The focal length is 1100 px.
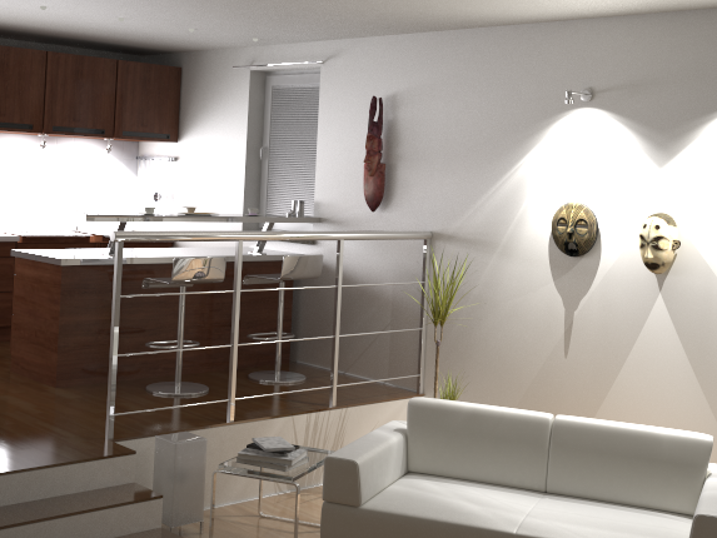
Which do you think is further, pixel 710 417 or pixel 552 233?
pixel 552 233

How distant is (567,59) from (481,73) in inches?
25.9

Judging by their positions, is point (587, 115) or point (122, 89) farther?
point (122, 89)

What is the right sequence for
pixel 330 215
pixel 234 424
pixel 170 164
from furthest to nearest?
1. pixel 170 164
2. pixel 330 215
3. pixel 234 424

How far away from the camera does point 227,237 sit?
598 cm

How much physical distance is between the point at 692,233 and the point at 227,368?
3.40 m

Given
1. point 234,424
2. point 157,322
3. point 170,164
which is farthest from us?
point 170,164

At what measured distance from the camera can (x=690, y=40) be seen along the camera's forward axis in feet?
18.7

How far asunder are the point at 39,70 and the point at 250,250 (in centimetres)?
215

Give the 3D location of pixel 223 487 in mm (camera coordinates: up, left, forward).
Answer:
(-1182, 738, 6137)

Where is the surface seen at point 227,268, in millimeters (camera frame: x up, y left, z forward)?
(10, 906, 7587)

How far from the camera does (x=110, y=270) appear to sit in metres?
6.97

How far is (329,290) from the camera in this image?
7.84 meters

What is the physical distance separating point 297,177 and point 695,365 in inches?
140

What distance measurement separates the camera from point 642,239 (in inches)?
229

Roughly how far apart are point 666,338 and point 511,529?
167 cm

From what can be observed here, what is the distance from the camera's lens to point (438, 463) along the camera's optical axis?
17.9 feet

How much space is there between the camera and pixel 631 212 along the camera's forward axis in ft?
19.7

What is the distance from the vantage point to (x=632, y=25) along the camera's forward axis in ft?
19.5

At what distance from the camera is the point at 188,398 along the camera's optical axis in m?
6.69

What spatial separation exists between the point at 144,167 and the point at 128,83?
3.07ft

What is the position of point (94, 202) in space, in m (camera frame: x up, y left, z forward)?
(0.58, 2.27, 9.42)

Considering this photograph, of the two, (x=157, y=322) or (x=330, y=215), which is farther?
(x=330, y=215)
